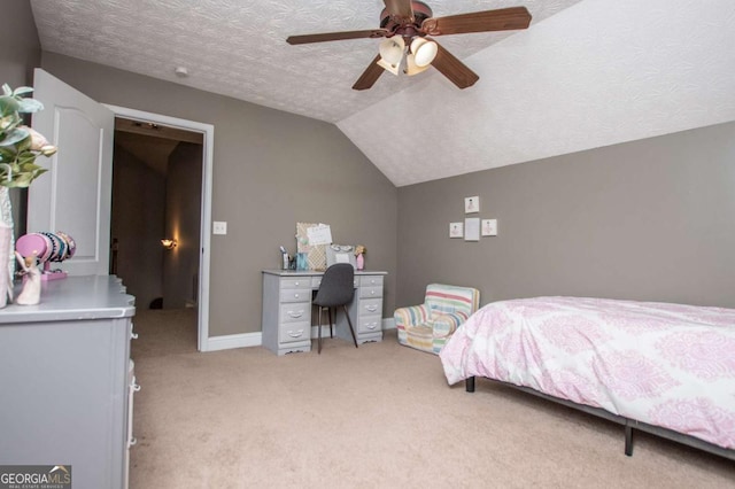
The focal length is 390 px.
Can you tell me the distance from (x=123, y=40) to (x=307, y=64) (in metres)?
1.31

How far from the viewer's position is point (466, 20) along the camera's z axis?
1831mm

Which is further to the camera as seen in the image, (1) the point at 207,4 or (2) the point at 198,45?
(2) the point at 198,45

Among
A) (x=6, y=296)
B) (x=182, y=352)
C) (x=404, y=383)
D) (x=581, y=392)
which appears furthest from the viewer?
(x=182, y=352)

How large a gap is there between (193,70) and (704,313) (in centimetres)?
390

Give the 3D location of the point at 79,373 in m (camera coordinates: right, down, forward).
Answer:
(-0.74, 0.33, 1.00)

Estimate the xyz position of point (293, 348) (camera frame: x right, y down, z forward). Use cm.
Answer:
(-69, 97, 362)

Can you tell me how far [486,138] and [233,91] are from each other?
2.38 meters

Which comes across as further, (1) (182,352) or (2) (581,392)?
(1) (182,352)

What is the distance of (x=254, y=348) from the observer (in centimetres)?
377

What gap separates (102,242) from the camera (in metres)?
2.91

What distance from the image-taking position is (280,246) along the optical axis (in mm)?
4082

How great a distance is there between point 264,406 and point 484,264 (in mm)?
2469

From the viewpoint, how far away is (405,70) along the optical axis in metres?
2.28

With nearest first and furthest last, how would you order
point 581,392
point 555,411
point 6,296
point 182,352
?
point 6,296, point 581,392, point 555,411, point 182,352

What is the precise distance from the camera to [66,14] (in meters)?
2.51

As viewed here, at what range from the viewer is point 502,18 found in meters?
1.78

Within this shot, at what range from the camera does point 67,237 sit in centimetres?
208

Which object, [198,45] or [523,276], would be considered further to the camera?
[523,276]

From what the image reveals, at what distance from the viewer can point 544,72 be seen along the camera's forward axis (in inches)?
107

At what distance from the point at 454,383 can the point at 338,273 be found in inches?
55.5

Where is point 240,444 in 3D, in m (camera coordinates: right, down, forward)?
(-0.63, 0.99, 1.92)

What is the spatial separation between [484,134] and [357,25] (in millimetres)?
1571
